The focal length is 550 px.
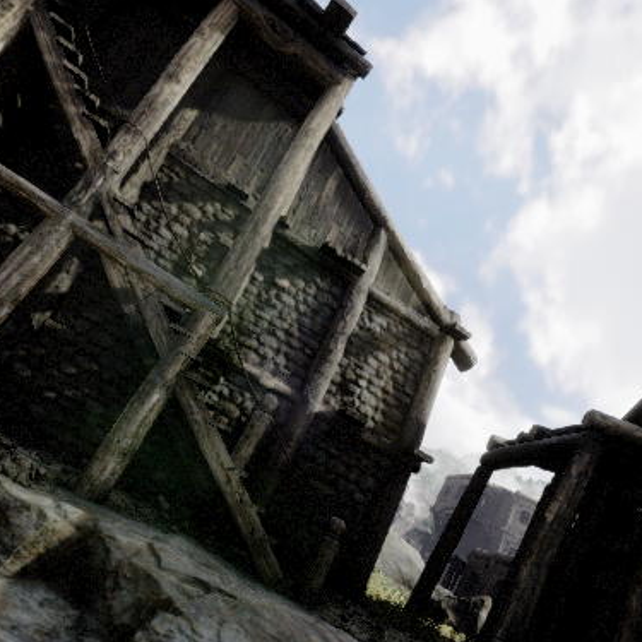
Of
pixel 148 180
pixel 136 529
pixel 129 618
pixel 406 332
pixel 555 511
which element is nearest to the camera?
pixel 129 618

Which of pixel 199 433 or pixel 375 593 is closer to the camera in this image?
pixel 199 433

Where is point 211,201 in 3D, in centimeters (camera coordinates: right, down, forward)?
(-216, -238, 1104)

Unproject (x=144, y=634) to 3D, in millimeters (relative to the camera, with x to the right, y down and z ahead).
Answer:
(-1636, 2920, 5146)

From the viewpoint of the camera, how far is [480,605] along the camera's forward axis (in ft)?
57.0

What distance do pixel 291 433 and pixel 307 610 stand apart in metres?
3.39

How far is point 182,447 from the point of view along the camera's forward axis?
9.69 metres

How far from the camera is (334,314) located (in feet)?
37.7

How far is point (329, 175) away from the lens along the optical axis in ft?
40.0

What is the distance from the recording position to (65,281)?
9598 millimetres

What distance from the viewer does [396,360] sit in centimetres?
1187

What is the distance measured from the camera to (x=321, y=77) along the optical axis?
9.97 m

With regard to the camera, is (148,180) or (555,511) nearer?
(555,511)

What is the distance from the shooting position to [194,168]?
36.0 ft

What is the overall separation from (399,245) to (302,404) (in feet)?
14.2

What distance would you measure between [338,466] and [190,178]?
6386 mm

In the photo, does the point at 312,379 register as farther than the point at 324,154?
No

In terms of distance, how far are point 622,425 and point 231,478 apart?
7606mm

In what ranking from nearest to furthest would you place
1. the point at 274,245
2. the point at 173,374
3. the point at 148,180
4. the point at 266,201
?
the point at 173,374, the point at 266,201, the point at 148,180, the point at 274,245

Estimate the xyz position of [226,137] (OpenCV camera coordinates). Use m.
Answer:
(-1.92, -3.76, 11.42)

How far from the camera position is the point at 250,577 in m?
7.65

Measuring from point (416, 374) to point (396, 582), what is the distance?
9959 mm

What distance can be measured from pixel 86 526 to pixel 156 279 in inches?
136
